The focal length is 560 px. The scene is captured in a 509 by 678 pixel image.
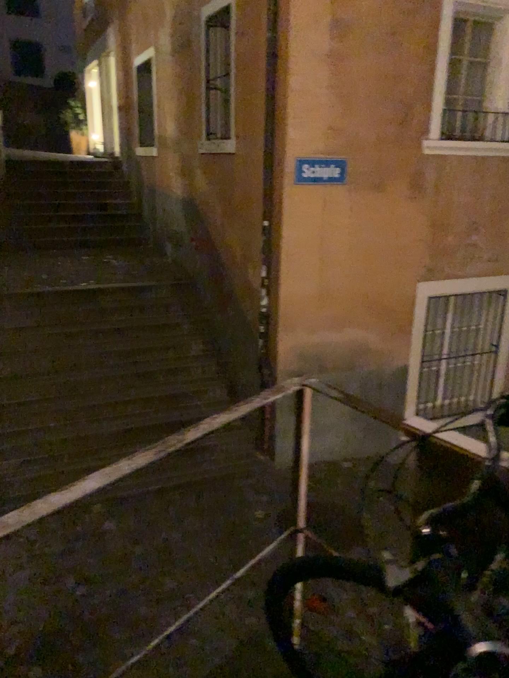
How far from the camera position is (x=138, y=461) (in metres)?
1.05

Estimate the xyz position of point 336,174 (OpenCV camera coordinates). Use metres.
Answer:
(0.73, -1.37, 4.88)

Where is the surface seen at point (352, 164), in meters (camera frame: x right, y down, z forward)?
(0.87, -1.47, 4.91)

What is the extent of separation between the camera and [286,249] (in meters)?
5.00

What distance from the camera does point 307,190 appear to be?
191 inches

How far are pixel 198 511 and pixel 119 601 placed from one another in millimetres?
1175

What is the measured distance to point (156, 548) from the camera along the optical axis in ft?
14.1

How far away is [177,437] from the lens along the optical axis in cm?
115

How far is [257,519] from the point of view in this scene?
4.73 m

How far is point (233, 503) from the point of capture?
4969 millimetres

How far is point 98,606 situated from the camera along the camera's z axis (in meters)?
3.70

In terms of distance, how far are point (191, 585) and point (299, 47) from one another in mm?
4197

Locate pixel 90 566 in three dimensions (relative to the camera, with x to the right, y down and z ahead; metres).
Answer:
(-1.18, 1.70, 4.05)

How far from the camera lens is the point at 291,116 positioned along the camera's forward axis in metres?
4.63

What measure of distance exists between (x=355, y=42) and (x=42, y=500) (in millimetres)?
4693
